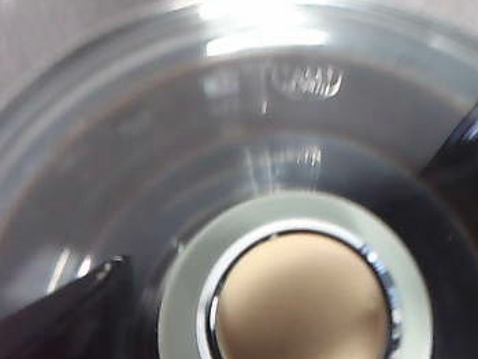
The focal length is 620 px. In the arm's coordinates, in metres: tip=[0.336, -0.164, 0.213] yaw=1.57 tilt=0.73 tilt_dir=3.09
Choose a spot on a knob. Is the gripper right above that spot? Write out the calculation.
Knob: pixel (300, 330)
Where the gripper would land: (314, 280)
Error right in the picture ~ -0.003 m
Error up in the picture ~ -0.011 m
Picture right, in the arm's axes = (cos(yaw), sin(yaw)) = (cos(1.57), sin(1.57)) = (0.001, 1.000)
Picture up, in the arm's axes = (-sin(yaw), cos(yaw)) = (-1.000, 0.001)
Move = error right * picture right + error up * picture up = -0.003 * (0.001, 1.000) + (-0.011) * (-1.000, 0.001) = (0.011, -0.003) m
New position = tip + move = (0.336, -0.164) + (0.011, -0.003) = (0.347, -0.167) m
Distance to move = sqrt(0.011**2 + (-0.003)**2) = 0.011 m
Lined up (within 0.02 m)? 0.011 < 0.02, so yes
